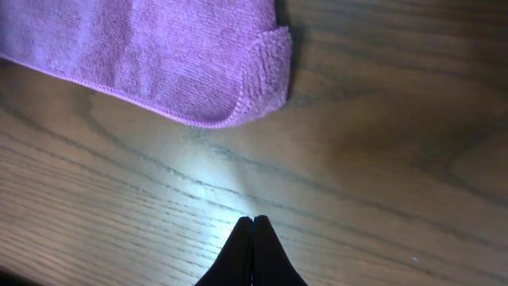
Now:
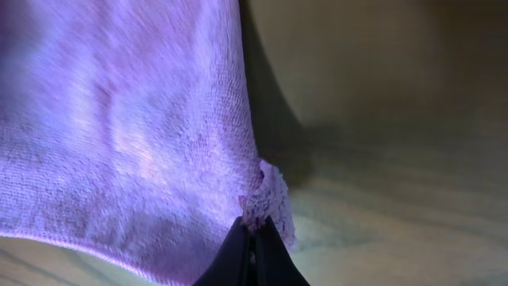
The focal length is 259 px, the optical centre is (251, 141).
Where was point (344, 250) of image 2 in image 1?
[343, 102]
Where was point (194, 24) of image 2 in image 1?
out of view
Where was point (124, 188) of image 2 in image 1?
[141, 45]
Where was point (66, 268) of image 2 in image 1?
[85, 134]
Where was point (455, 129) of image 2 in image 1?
out of view
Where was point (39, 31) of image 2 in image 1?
out of view
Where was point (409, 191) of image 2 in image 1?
[409, 38]
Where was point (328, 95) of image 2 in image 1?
out of view
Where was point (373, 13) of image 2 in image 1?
out of view
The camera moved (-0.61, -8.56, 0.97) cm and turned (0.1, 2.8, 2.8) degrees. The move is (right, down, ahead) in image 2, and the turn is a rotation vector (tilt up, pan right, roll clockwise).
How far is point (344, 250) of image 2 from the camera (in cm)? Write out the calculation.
Match in image 1: (343, 102)
Lens distortion: small
With the camera's turn undone = (343, 102) rotated by (-0.1, -2.8, -2.8) degrees = (327, 99)
Disparity in y = 99 - 250 = -151 px
Pixels from centre = 99 - 141 = -42 px
Depth = (focal length × move down - pixels from centre × move ahead) / disparity = (259 × (-8.56) - (-42) × 0.97) / (-151) = (-2217.04 - (-40.74)) / (-151) = -2176.3 / (-151) = 14.4 cm
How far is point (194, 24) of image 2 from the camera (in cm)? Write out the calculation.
Match in image 1: out of view, so can't triangulate
Estimated depth ≈ 13.8 cm
